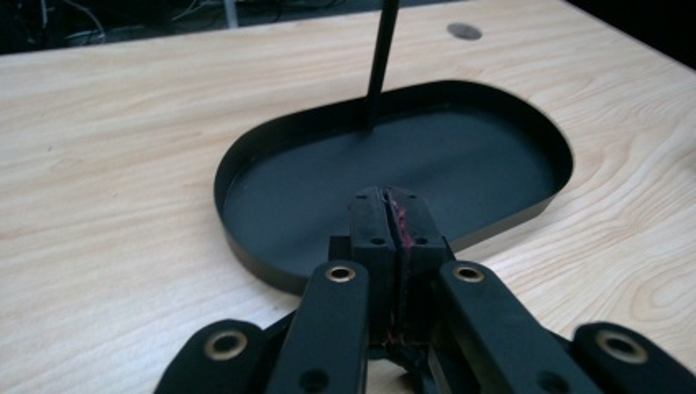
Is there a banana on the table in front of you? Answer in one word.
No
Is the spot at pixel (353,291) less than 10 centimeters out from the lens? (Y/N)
Y
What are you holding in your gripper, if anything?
I don't appear to be holding anything, as my jaws are close together with no object visible between them.
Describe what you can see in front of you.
A black tray with rounded ends and a thin upright black rod sits on a light wood-grain table. My dark gripper is in the foreground with its jaws close together. Some cables are visible in the dark background beyond the table.
